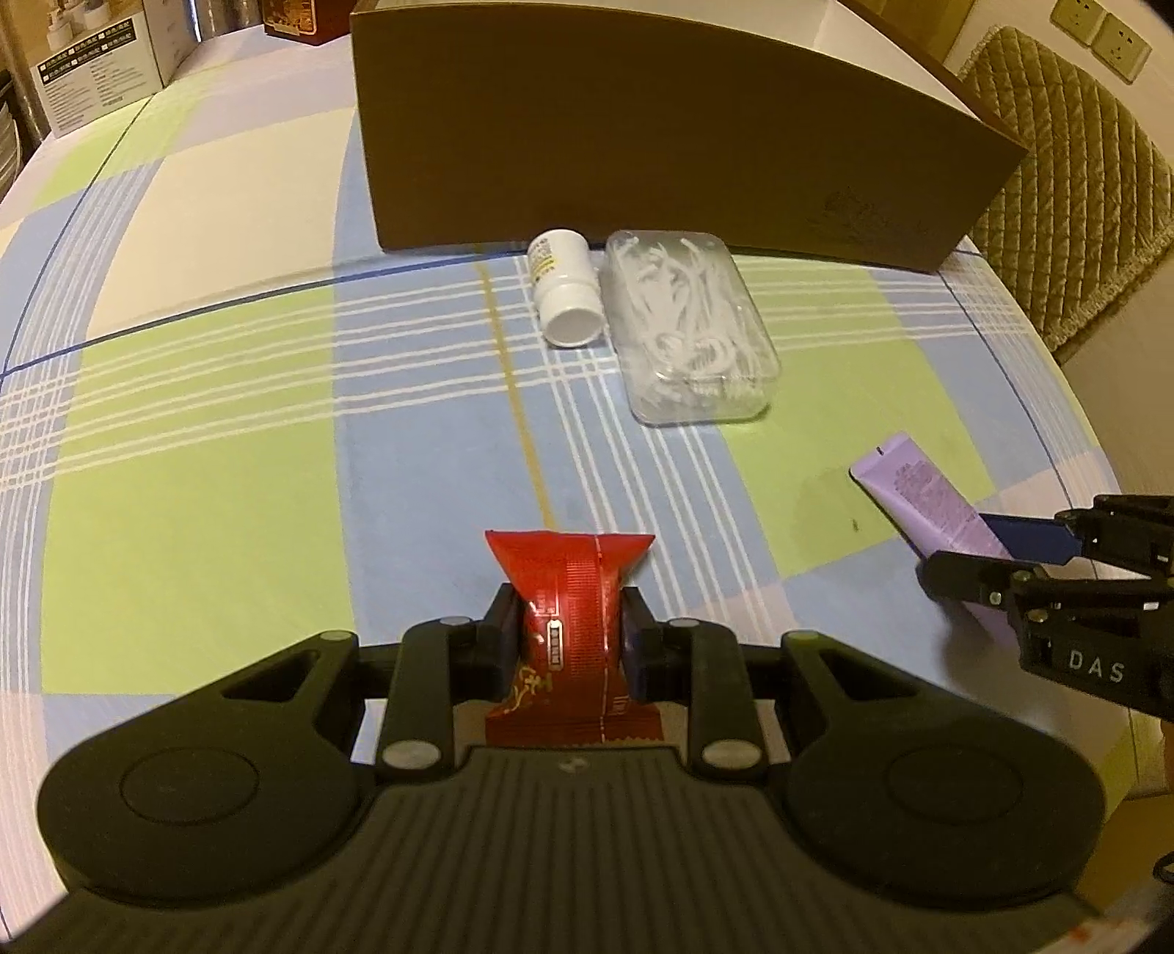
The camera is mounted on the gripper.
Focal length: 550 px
Judging from the image, how far is the white bottle at (564, 295) from the red snack packet at (571, 601)? Round it.
Straight line: 0.12 m.

How wide is the white bottle from the gripper's point of view? Round it.
Roughly 0.03 m.

Looking at this photo, what's the depth of the red snack packet? Round it.
The red snack packet sits about 0.14 m away.

Work out how far the white bottle is from the camera's viewpoint. Round it.
0.21 m, roughly.

Looking at this photo, what's the depth of the brown cardboard box? Round it.
Somewhere near 0.20 m.

